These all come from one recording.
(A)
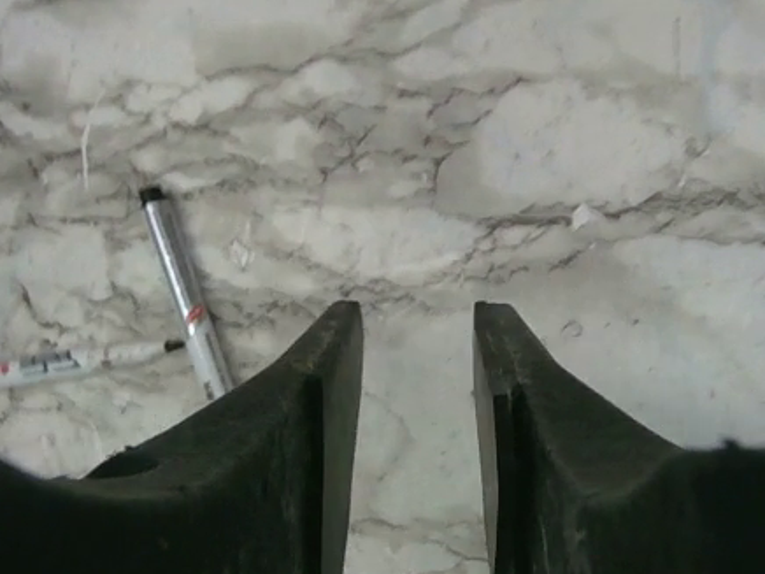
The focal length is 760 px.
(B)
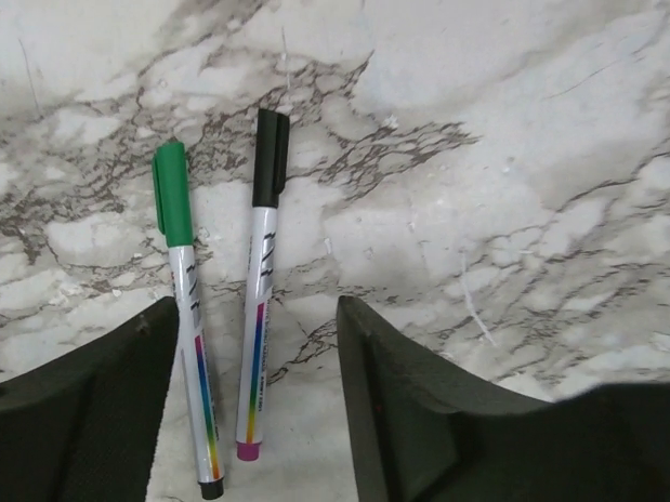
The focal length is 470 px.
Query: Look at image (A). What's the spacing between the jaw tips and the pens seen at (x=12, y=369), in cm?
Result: 20 cm
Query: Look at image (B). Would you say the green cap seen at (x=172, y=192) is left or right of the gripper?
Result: left
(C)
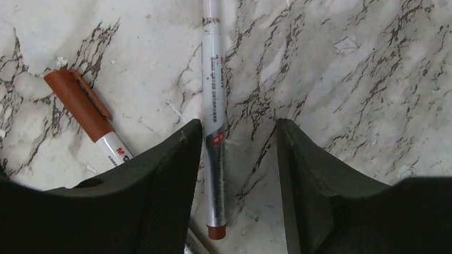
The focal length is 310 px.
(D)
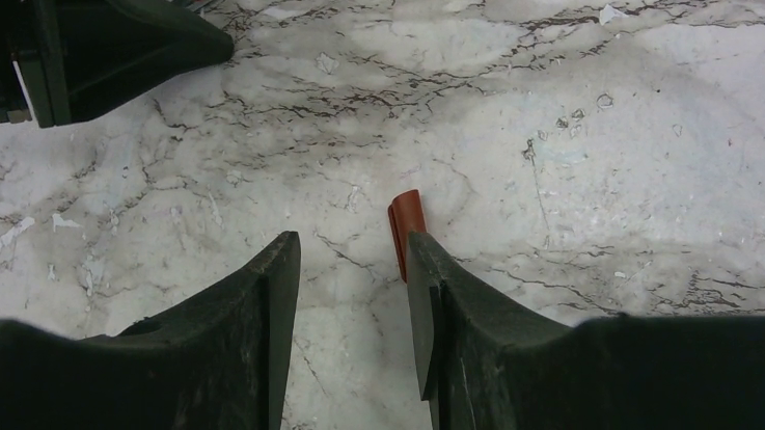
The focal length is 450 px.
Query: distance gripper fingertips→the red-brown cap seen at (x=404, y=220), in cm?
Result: 4 cm
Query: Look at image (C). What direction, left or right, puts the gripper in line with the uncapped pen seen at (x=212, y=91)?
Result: left
